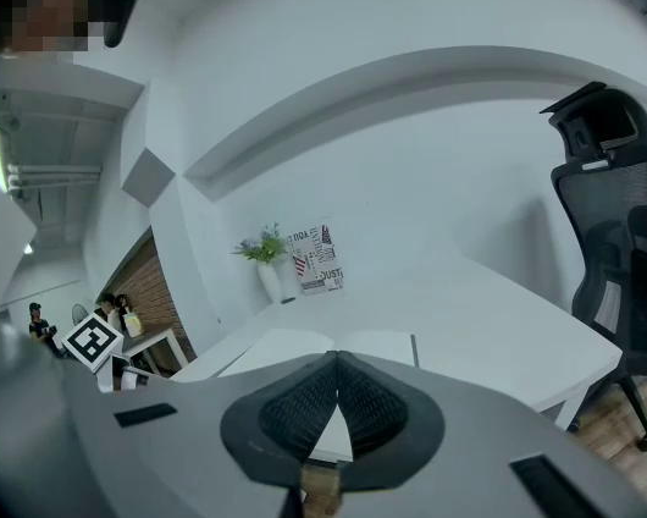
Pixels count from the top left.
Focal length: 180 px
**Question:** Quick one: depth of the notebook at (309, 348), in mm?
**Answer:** 336

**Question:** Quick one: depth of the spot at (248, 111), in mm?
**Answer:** 582

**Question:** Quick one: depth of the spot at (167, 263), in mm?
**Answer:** 861

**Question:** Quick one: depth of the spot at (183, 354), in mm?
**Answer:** 1097

